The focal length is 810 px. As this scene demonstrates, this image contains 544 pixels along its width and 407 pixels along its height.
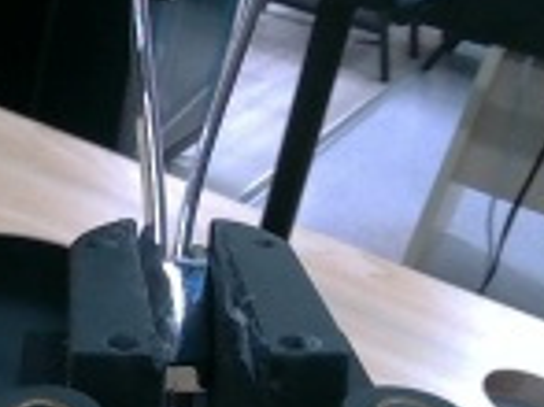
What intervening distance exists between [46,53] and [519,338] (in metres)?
1.147

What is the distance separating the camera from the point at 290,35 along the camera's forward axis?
3618 mm

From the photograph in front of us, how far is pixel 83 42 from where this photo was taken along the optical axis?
146.2 centimetres

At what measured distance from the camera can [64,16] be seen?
4.612 ft

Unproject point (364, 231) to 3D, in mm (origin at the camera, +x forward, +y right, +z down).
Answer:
(2035, 212, 70)

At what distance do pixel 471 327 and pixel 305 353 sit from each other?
1.283 feet

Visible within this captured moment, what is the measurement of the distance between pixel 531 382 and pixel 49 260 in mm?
240

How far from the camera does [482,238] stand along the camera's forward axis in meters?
1.675

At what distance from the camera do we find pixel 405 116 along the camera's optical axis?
293.3 cm

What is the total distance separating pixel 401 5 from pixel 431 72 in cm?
341.3

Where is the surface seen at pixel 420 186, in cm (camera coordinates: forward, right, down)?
(238.0, 39.7, -4.3)

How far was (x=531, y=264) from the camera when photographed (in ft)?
6.922

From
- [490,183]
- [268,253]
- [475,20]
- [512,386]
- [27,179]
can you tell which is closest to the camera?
[268,253]

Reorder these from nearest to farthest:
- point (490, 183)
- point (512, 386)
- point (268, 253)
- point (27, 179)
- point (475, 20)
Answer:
point (268, 253)
point (475, 20)
point (512, 386)
point (27, 179)
point (490, 183)

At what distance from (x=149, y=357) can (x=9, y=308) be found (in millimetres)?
297

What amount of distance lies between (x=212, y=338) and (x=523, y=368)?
1.192 ft

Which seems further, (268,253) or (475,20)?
(475,20)

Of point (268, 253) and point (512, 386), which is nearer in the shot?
point (268, 253)

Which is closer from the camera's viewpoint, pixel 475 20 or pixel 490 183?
pixel 475 20

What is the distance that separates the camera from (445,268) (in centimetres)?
180.8

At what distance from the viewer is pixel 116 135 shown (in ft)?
5.411

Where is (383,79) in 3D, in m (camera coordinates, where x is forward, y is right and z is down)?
(3.293, 0.407, -0.476)

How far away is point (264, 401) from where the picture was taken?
7.7 cm
